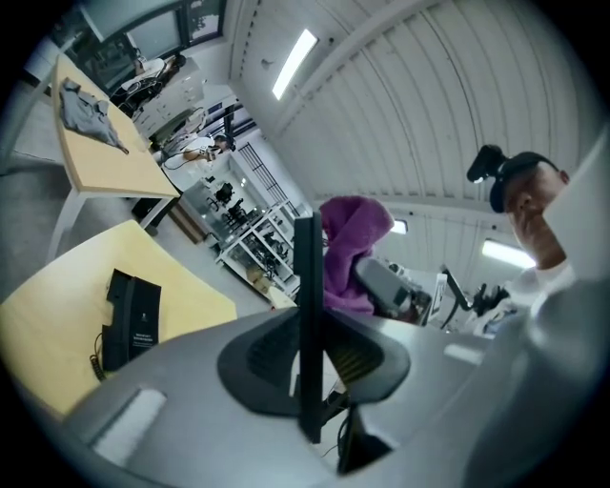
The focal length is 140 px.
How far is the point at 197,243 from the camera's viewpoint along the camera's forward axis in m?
2.277

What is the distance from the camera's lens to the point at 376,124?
131.3 centimetres

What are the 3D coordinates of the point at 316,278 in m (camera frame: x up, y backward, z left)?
(-0.029, -0.098, -0.007)

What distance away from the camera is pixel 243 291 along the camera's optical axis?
263.6 centimetres

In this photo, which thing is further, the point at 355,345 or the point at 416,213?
the point at 416,213

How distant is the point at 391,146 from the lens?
1379 millimetres

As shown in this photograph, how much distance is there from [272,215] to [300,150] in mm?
1535

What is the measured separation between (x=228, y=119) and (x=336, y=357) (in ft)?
20.887

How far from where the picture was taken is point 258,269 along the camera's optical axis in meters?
2.949

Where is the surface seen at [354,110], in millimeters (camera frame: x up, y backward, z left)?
(1564, -1361, -582)

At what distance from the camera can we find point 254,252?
288.1 centimetres

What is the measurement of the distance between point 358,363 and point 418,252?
2856mm

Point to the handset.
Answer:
(120,318)

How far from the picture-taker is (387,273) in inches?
4.93

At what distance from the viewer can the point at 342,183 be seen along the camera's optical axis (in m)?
2.594

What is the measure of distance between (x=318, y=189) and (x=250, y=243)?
204.9 cm

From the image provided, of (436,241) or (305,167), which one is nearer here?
(436,241)

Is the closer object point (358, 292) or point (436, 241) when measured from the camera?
point (358, 292)
